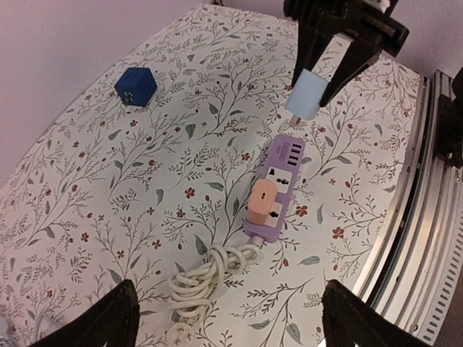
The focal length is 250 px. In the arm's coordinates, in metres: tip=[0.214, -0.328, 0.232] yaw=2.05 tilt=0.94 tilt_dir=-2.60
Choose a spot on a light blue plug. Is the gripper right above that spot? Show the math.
Light blue plug: pixel (306, 94)
Going straight down, the gripper lands at: (245, 296)
Gap right in the picture ~ 0.064 m
Gap up in the picture ~ 0.160 m
Picture right, in the arm's axes = (cos(yaw), sin(yaw)) = (cos(2.05), sin(2.05)) = (-0.461, 0.887)
Picture up, in the arm's axes = (-sin(yaw), cos(yaw)) = (-0.887, -0.461)
Move = gap right * picture right + gap up * picture up = 0.064 * (-0.461, 0.887) + 0.160 * (-0.887, -0.461) = (-0.171, -0.017) m
New position = tip + move = (0.214, -0.328) + (-0.171, -0.017) = (0.043, -0.345) m
Distance to move = sqrt((-0.171)**2 + (-0.017)**2) = 0.172 m
Lined up (within 0.02 m)? 0.172 >= 0.02, so no
